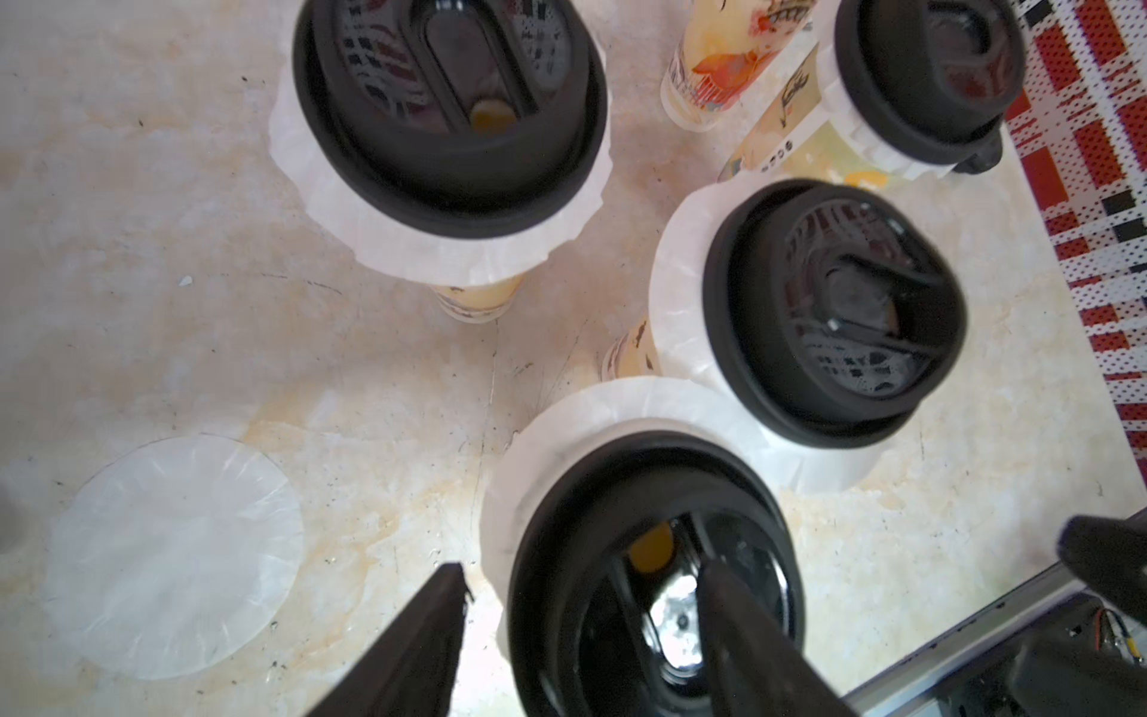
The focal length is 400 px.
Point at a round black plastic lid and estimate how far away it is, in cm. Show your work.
Position in the image: (451, 98)
Endpoints: (306, 119), (605, 119)
Size in the image = 605 − 306 = 299 px
Real size ≈ 8.4 cm
Distance from the camera = focal length × real size ÷ size in the image = 400 × 8.4 ÷ 299 = 11.2 cm
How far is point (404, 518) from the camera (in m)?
0.255
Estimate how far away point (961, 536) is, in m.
0.355
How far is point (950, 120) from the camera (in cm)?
16.4
